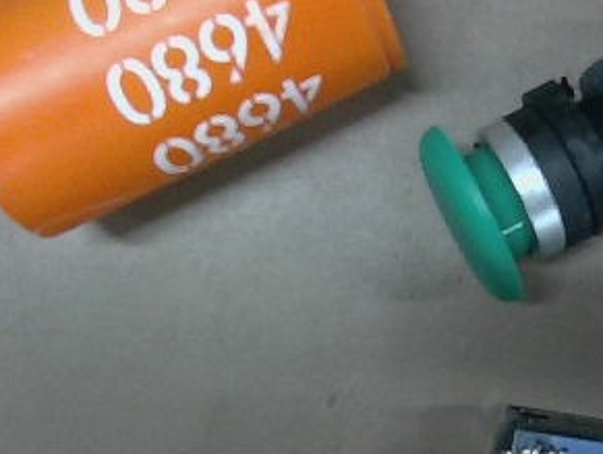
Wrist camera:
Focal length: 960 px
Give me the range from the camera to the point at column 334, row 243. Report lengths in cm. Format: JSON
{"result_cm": 21.5}
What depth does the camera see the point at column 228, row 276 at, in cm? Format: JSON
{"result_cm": 21.8}
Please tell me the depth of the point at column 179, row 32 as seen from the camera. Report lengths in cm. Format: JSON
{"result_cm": 17.3}
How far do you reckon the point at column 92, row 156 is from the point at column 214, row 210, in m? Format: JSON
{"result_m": 0.044}
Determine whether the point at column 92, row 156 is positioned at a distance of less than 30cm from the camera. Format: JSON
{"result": true}
